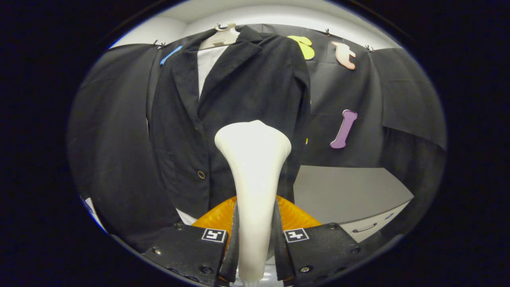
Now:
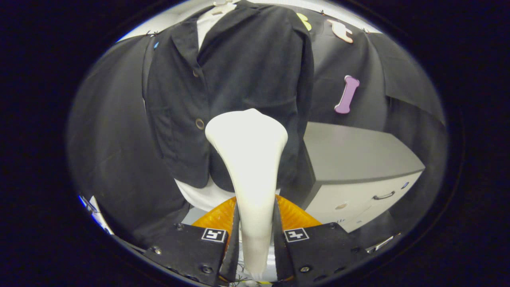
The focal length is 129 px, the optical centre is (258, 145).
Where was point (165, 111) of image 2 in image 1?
[168, 154]
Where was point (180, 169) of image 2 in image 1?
[182, 203]
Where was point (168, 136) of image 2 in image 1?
[172, 176]
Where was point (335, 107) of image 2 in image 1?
[331, 143]
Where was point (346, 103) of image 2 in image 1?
[342, 138]
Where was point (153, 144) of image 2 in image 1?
[157, 178]
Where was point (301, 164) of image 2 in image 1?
hidden
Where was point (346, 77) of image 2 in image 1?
[344, 111]
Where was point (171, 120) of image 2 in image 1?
[175, 164]
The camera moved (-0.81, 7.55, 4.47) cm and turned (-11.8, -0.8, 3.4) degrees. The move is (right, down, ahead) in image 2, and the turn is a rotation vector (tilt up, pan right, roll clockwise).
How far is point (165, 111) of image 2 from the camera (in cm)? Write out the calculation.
Match in image 1: (168, 154)
Lens distortion: too large to triangulate
Estimated depth ≈ 22.9 cm
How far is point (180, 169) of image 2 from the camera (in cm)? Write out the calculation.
Match in image 1: (182, 203)
Lens distortion: too large to triangulate
Estimated depth ≈ 29.0 cm
